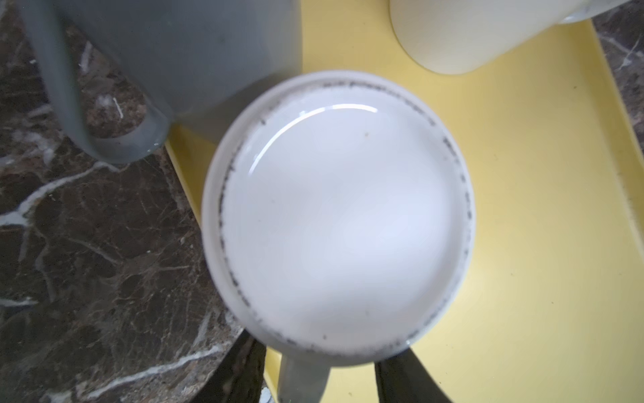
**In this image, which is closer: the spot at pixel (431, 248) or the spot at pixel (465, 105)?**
I'd say the spot at pixel (431, 248).

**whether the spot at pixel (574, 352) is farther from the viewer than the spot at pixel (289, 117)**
Yes.

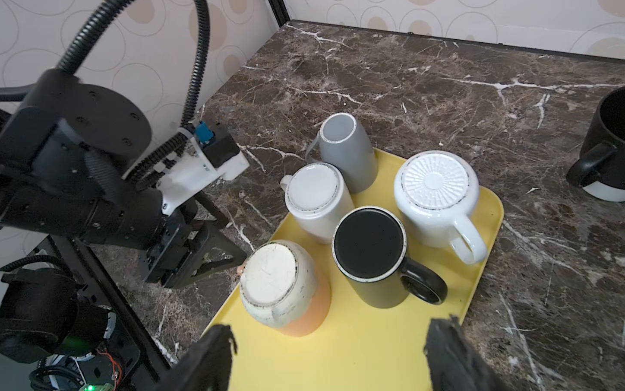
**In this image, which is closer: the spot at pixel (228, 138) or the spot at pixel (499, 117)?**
I'd say the spot at pixel (228, 138).

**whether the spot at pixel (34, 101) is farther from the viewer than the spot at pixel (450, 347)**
Yes.

